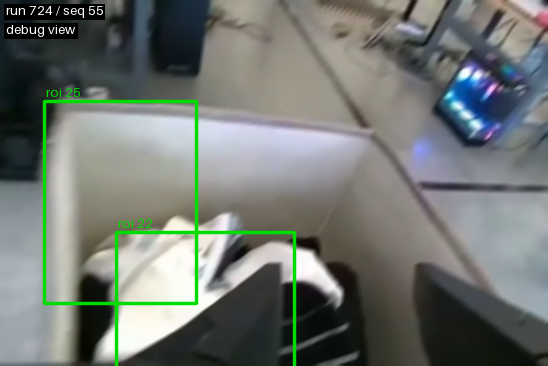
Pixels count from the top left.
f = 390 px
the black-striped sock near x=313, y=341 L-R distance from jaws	left 1 cm
